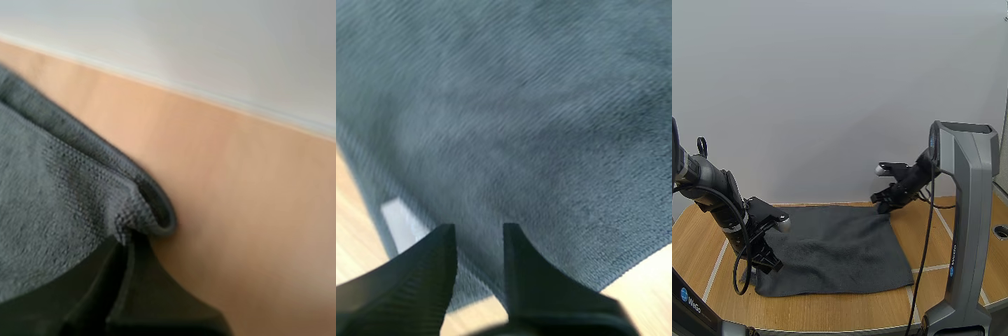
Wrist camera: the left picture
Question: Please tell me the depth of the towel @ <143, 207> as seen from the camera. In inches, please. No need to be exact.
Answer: That's 5 inches.

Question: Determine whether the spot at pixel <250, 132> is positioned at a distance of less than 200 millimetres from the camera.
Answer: yep

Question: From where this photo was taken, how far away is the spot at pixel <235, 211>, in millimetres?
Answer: It's about 113 millimetres away.

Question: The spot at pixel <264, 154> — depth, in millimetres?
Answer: Estimated at 114 millimetres.

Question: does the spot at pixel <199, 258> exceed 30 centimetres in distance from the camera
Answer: nope

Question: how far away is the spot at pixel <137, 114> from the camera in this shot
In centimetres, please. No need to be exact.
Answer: Around 14 centimetres.

